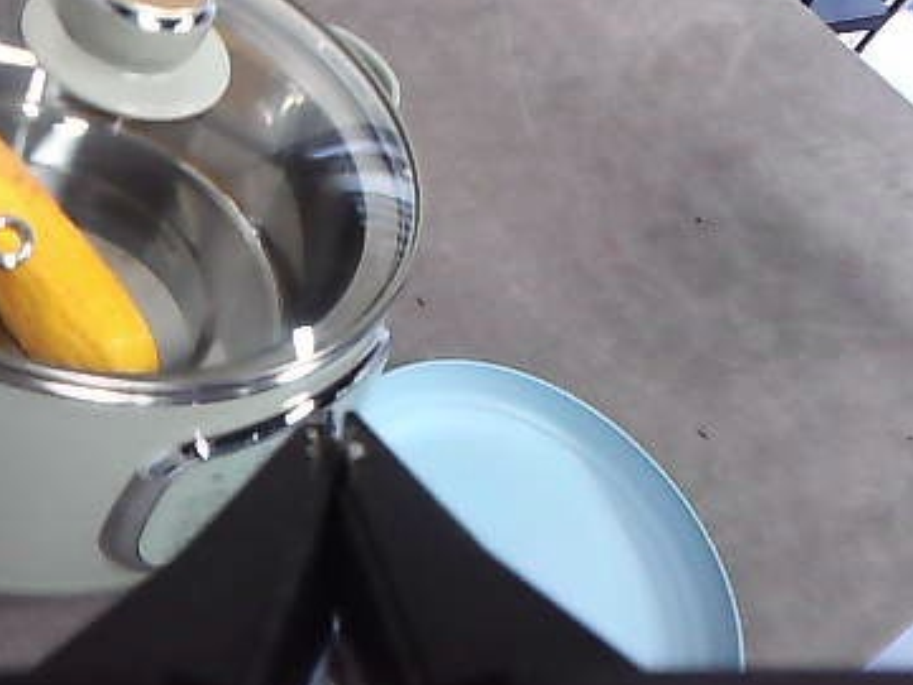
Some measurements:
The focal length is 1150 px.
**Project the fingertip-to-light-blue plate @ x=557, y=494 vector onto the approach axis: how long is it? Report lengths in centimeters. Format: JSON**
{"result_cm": 34.0}

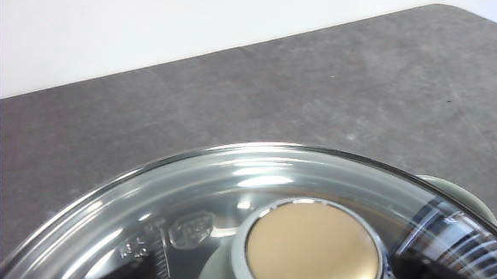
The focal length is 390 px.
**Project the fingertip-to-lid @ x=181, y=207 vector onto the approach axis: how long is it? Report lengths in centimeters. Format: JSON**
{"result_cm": 8.3}

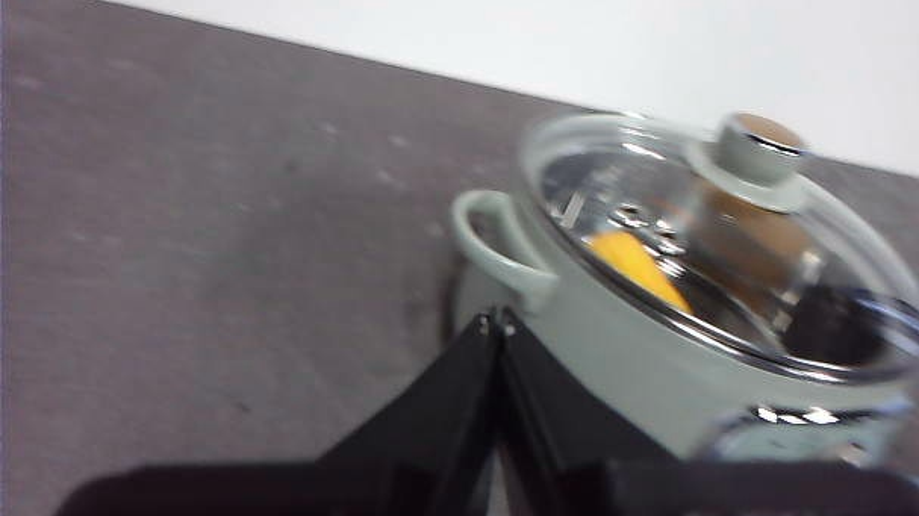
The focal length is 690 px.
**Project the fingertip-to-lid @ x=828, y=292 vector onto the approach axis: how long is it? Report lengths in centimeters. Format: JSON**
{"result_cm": 26.4}

